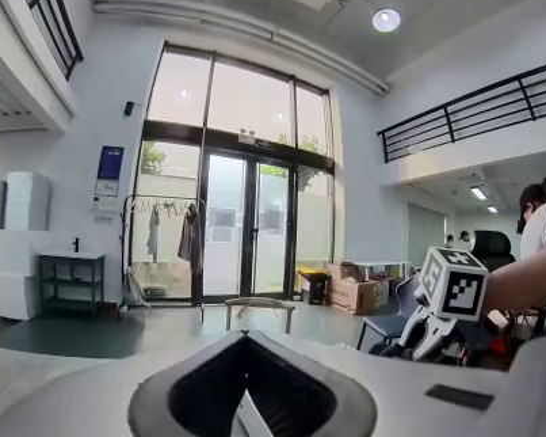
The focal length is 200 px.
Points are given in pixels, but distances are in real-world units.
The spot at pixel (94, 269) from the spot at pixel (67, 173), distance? They're about 1.32 metres apart.
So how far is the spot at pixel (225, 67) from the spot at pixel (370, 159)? About 3.27 metres, straight-line.
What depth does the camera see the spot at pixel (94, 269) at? 1.60 metres.
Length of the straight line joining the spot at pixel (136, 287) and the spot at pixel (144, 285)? Just about 0.41 metres.
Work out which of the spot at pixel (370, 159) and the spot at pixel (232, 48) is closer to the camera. Should be the spot at pixel (232, 48).
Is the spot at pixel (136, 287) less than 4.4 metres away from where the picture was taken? Yes
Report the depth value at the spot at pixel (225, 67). Roughly 3.12 metres.
